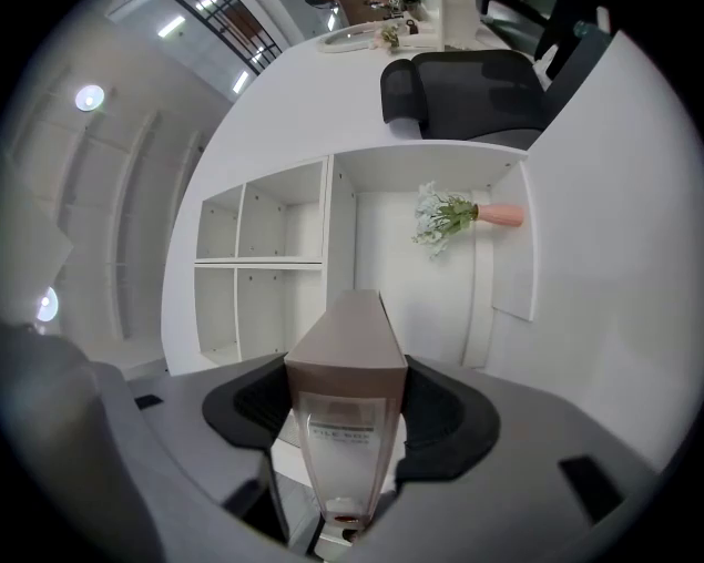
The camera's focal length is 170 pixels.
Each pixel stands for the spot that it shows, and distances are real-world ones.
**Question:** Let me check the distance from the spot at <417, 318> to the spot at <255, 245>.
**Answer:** about 64.9 cm

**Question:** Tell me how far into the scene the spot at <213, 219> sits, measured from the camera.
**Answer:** about 61.7 cm

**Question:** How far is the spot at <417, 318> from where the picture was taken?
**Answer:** about 58.7 cm

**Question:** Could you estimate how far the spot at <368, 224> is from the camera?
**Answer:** about 61.8 cm

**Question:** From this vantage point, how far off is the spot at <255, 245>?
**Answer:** about 54.9 cm

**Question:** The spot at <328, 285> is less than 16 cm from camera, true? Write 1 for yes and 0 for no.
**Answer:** 0

